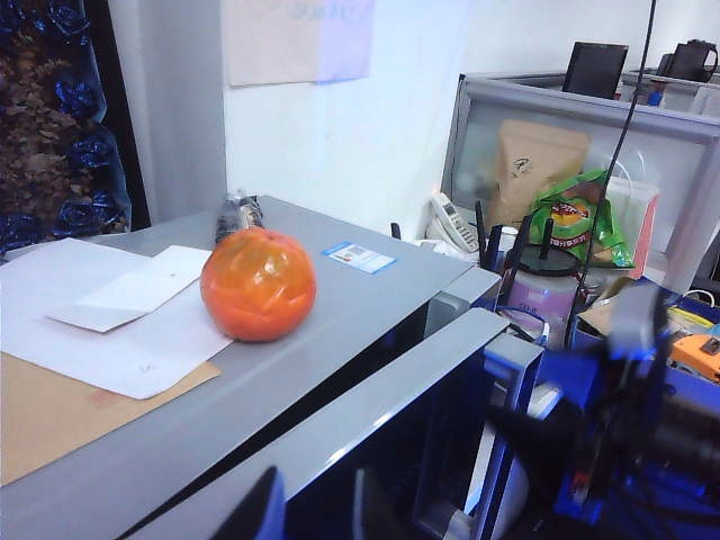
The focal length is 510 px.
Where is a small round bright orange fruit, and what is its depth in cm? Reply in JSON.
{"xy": [259, 276], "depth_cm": 31.5}
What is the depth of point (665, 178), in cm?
102.7
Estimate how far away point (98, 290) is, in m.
0.389
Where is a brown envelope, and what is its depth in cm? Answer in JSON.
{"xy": [56, 413], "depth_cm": 27.4}
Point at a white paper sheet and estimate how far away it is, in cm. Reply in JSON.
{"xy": [136, 360], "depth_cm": 31.9}
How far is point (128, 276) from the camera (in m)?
0.411
